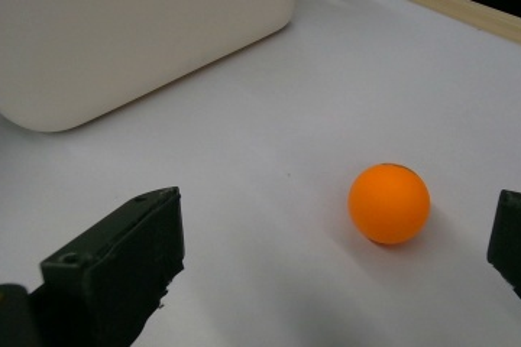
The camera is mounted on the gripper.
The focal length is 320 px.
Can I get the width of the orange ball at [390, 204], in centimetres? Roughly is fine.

4cm

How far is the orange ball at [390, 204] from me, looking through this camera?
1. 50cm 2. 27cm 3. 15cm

3.

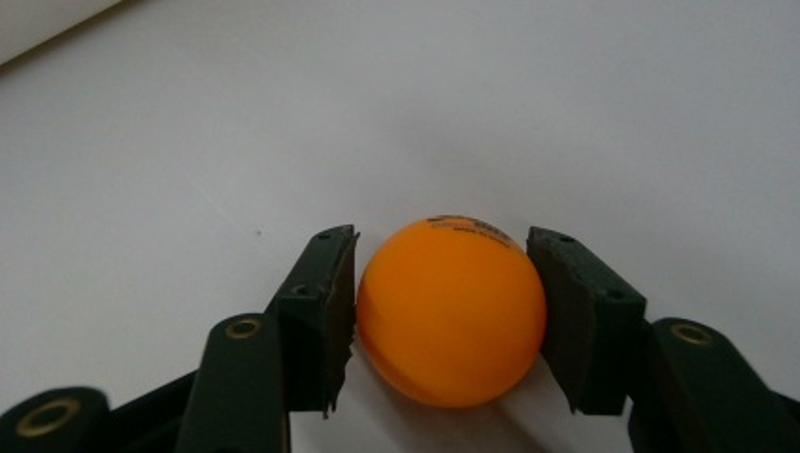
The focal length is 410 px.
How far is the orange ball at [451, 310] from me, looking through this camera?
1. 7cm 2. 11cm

1.

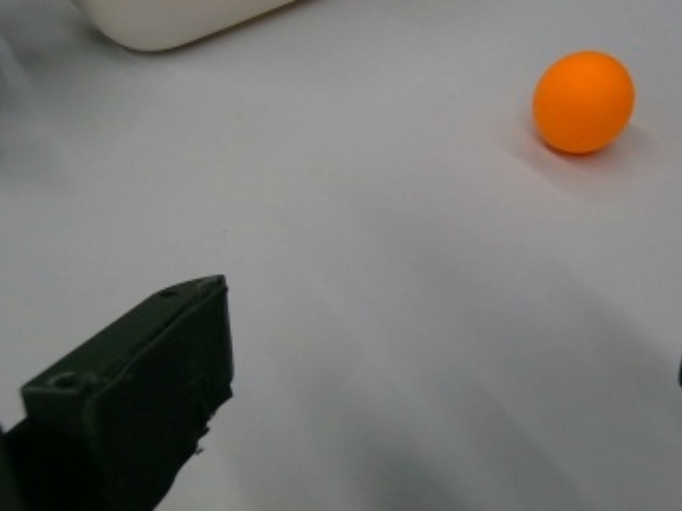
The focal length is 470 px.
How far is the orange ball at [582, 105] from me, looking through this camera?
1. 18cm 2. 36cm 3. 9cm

1.

